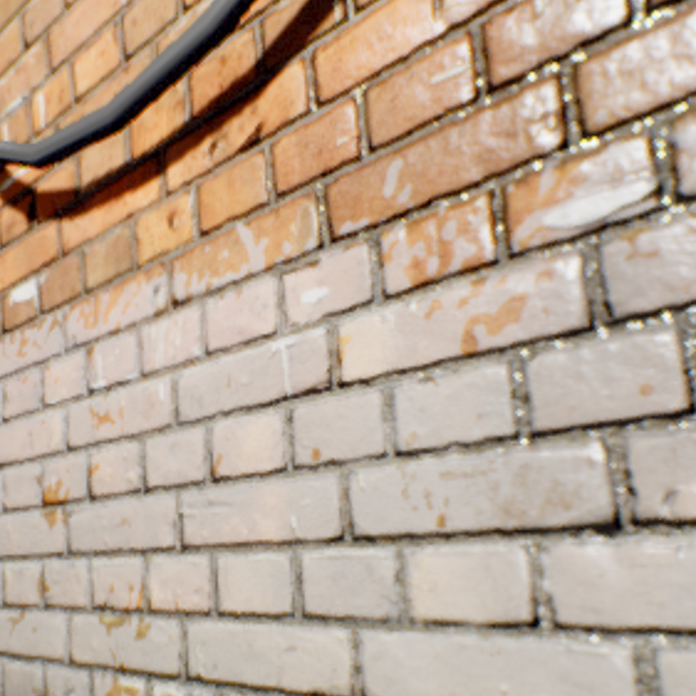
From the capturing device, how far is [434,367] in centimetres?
91

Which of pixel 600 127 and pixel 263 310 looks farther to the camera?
pixel 263 310

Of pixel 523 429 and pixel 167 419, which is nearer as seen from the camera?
pixel 523 429

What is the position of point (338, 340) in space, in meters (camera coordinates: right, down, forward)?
(-0.02, -0.01, 1.00)

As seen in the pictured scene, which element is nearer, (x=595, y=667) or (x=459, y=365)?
(x=595, y=667)

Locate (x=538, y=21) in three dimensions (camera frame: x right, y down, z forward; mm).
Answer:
(181, -328, 899)

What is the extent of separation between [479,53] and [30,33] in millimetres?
1051

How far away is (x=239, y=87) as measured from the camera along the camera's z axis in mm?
1176

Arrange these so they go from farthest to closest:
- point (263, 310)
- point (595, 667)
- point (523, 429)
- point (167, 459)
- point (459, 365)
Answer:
point (167, 459) > point (263, 310) > point (459, 365) > point (523, 429) > point (595, 667)

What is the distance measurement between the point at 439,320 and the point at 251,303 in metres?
0.30

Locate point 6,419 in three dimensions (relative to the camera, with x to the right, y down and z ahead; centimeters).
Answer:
(-70, 15, 151)

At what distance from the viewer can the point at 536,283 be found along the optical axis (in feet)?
2.81

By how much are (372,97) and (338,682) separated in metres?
0.70

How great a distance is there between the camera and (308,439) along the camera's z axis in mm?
1006

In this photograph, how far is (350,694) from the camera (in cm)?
91

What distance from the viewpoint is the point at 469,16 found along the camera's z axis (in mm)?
951

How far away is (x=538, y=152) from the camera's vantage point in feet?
2.88

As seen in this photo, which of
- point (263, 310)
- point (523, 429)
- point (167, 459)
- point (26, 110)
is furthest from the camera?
point (26, 110)

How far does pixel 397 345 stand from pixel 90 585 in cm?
70

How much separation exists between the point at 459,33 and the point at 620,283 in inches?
13.8

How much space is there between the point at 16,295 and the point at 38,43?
1.65ft

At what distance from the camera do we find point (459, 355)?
895 millimetres

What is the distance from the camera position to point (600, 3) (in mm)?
861
